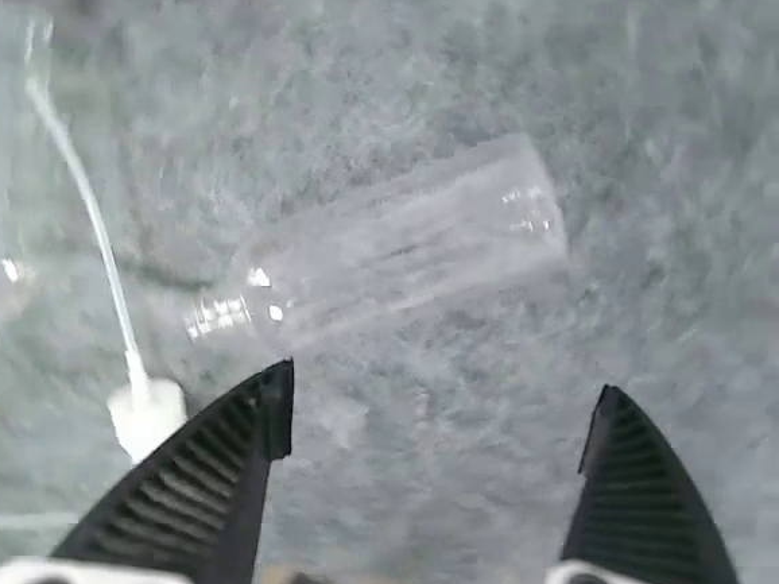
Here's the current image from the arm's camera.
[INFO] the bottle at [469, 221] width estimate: 4.3 centimeters.
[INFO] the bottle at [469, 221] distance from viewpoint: 19.5 centimeters.
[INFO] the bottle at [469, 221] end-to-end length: 12.9 centimeters.
